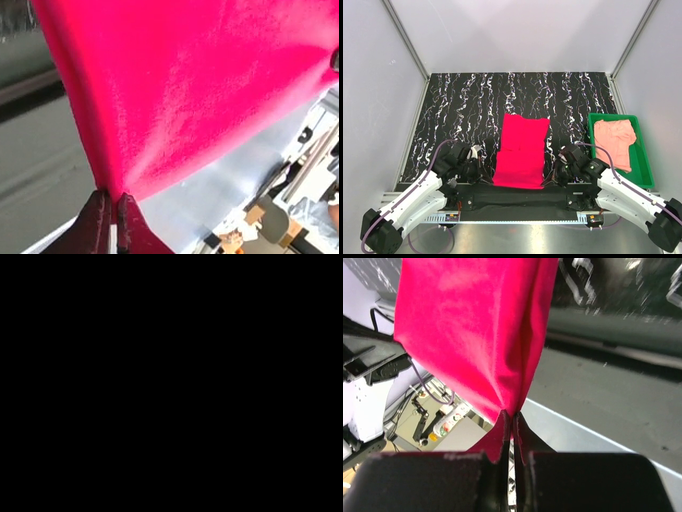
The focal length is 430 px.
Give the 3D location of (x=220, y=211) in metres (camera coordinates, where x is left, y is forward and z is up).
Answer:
(-0.090, 0.774, -0.153)

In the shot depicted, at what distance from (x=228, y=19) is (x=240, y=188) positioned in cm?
59.6

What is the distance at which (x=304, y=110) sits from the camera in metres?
0.80

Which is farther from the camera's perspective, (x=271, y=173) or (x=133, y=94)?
(x=271, y=173)

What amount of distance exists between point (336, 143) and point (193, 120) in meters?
1.47

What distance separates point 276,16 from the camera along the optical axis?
9.12 inches

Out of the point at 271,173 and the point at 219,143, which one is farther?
the point at 271,173

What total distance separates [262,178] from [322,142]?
603 millimetres

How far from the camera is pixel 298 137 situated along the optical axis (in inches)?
37.45

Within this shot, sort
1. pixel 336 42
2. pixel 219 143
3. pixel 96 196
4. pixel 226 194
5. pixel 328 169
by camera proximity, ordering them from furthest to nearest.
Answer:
pixel 328 169
pixel 226 194
pixel 336 42
pixel 219 143
pixel 96 196

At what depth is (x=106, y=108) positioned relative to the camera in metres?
0.14

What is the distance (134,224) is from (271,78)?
15.4cm

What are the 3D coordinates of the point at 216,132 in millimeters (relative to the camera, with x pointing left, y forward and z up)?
(-21, 199, -3)

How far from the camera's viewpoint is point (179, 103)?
0.584 ft

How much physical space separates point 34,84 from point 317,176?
1501 millimetres

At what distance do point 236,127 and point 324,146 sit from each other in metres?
1.32

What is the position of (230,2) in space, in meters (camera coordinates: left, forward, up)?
(-0.028, 0.206, 0.058)

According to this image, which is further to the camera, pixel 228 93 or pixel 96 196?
pixel 228 93

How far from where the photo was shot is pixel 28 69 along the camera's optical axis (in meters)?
0.19

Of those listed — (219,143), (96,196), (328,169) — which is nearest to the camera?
(96,196)

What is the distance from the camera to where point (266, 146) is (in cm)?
72.2

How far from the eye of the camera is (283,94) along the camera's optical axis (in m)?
0.24

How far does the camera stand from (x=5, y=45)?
0.556 ft
